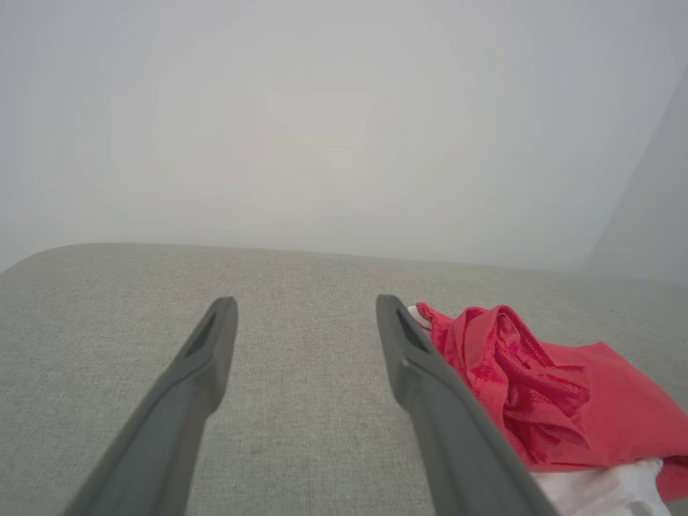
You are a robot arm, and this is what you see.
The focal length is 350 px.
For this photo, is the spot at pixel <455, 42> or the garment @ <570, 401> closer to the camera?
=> The garment @ <570, 401>
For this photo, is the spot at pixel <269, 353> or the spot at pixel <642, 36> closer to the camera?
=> The spot at pixel <269, 353>
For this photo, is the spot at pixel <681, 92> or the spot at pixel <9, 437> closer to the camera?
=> The spot at pixel <9, 437>
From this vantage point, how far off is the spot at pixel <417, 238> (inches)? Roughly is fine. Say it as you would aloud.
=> Twenty-nine inches
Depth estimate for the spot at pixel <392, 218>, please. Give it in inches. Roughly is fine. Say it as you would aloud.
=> Twenty-seven inches
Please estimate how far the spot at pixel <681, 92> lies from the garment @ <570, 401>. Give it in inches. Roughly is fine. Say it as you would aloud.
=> Thirty inches
